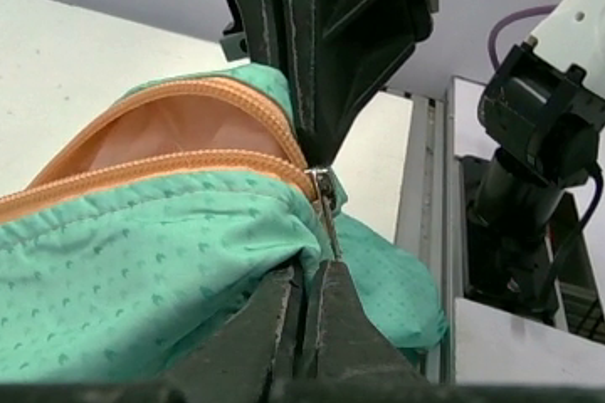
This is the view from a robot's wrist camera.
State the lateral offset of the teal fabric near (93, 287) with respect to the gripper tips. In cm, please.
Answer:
4.6 cm to the left.
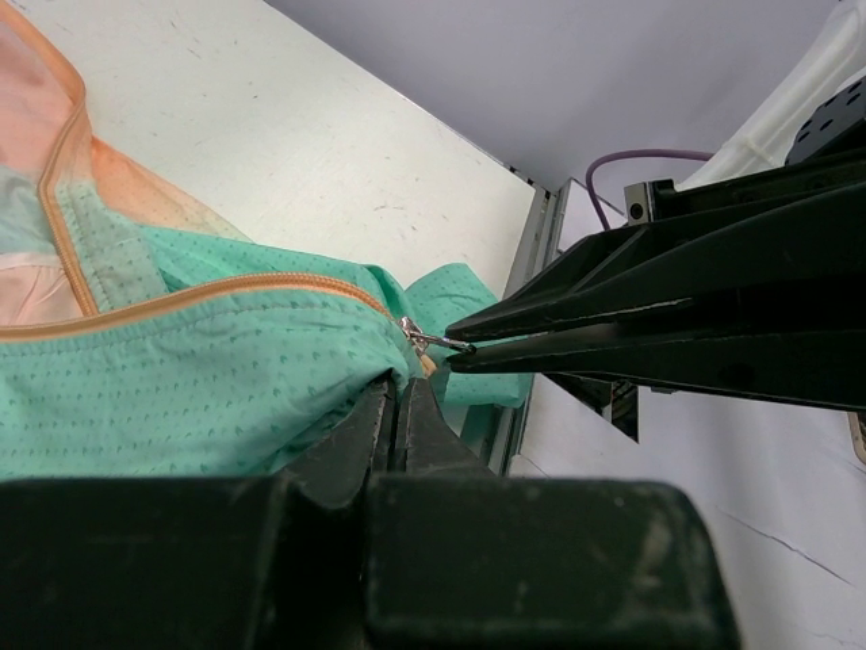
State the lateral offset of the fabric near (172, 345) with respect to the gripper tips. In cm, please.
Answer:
8.3 cm to the left.
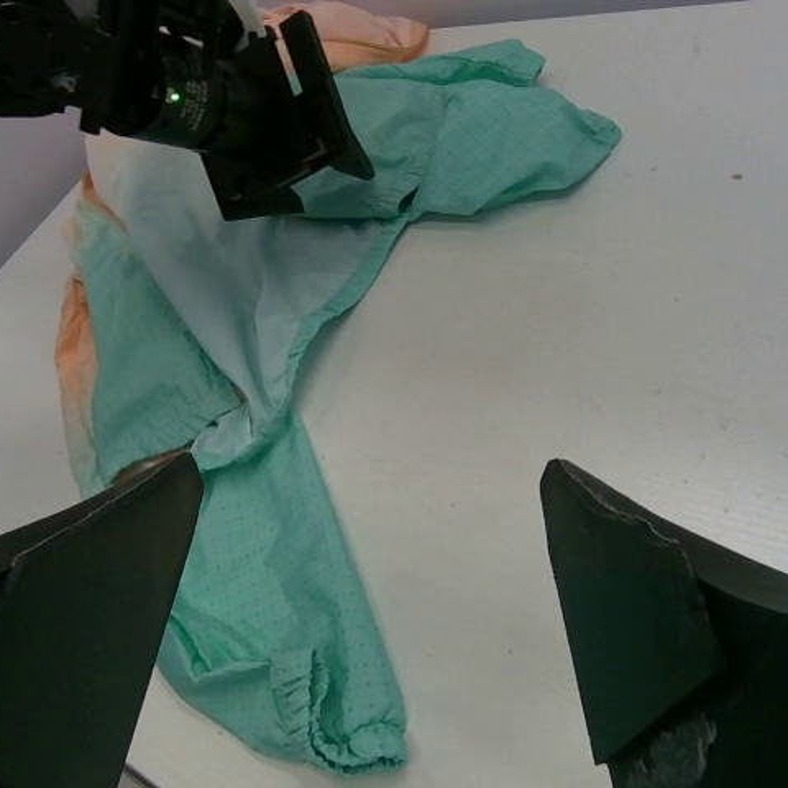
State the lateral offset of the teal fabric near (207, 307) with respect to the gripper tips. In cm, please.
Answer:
14.0 cm to the left.
